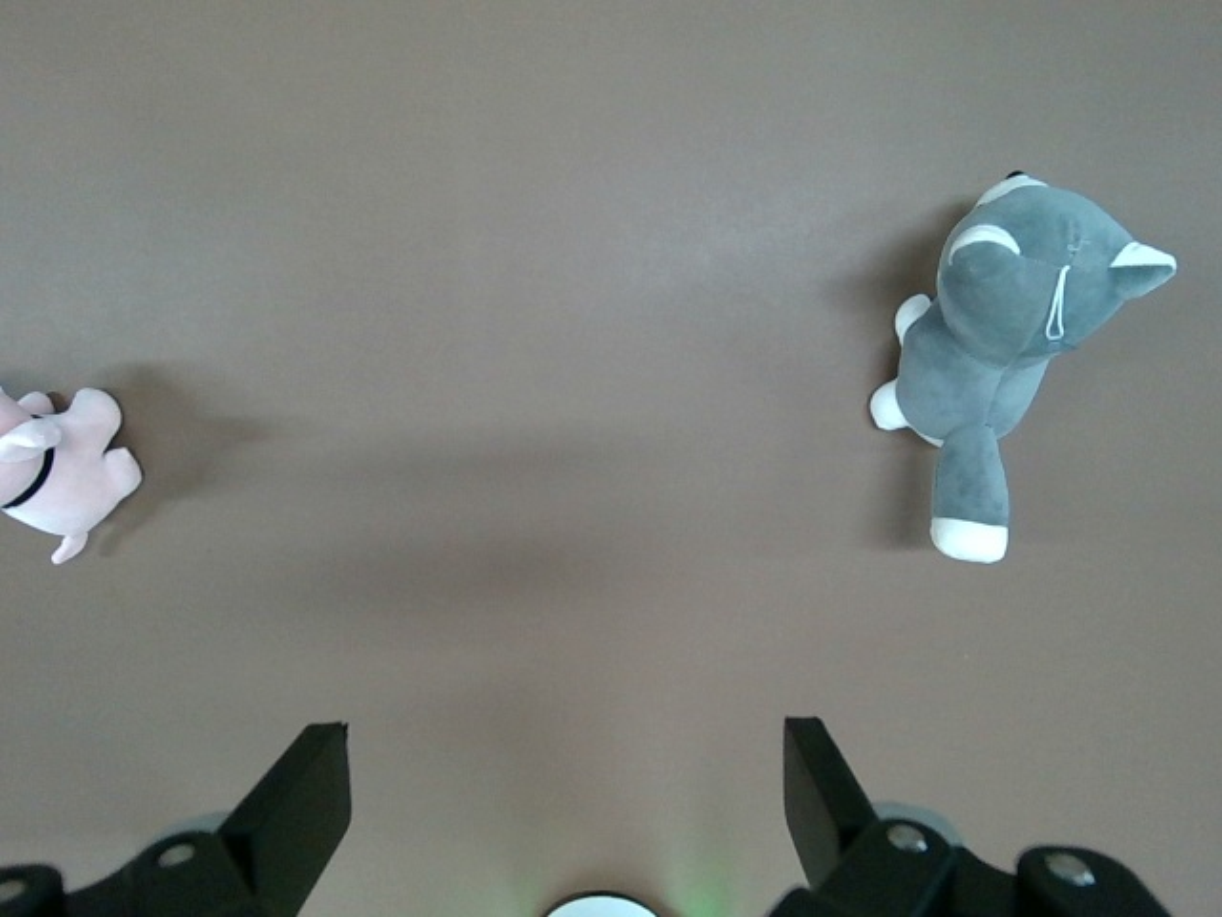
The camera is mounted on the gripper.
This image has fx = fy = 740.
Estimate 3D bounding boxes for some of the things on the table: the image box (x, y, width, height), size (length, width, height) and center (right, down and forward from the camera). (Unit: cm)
gray plush toy: [871, 172, 305, 392]; [24.9, 12.8, 15.2]; [25.5, -6.6, 53.8] cm

